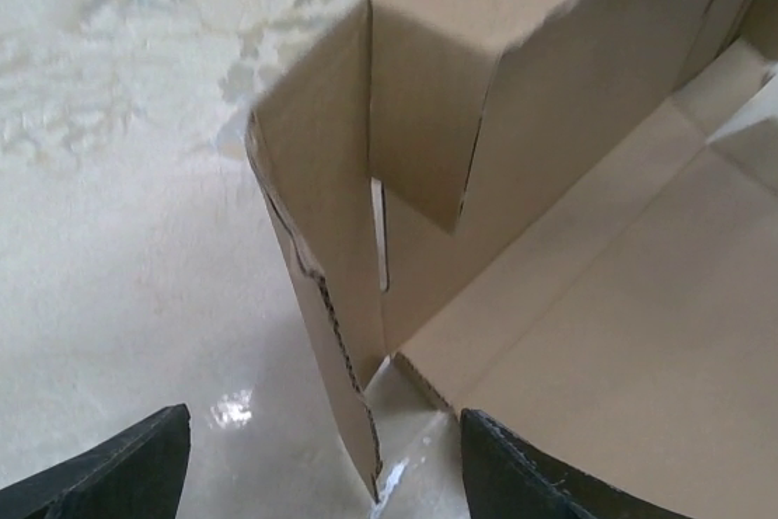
Input: Relative to my fingertips, how far to the side is the box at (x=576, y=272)?
Output: 10.2 cm right.
Input: What forward distance along the gripper's axis separates the fingertips from the box?
Output: 9.0 cm.
